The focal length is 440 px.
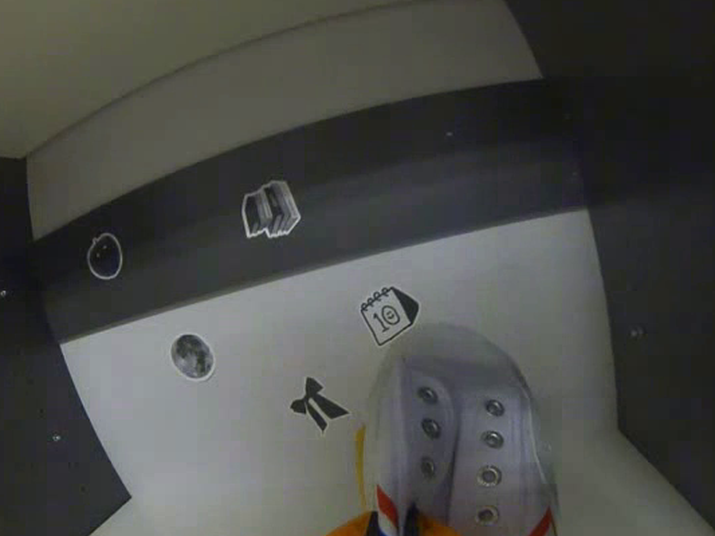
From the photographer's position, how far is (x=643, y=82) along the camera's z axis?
0.520 ft

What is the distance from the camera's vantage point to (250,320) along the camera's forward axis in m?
0.326

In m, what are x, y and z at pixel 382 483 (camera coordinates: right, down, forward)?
(0.008, 0.081, 0.126)

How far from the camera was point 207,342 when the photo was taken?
331 mm

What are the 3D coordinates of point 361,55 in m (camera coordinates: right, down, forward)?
(-0.001, -0.197, 0.308)

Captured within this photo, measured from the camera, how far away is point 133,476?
0.352 meters

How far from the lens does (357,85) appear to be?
1.016ft

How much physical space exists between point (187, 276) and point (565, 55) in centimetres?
33.8

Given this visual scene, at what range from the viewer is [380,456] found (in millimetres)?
135

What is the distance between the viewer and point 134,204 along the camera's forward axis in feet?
1.098

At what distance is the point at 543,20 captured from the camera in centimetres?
23.8

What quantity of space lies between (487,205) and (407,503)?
0.242 meters

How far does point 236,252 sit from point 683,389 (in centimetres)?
32.5

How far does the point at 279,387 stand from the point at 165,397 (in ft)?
0.371

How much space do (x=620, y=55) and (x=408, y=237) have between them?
203mm

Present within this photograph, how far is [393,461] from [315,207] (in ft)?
0.749

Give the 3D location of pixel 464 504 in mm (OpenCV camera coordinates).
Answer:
(38, 97, 130)

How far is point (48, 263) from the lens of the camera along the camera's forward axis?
348 millimetres

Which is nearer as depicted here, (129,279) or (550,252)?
(550,252)
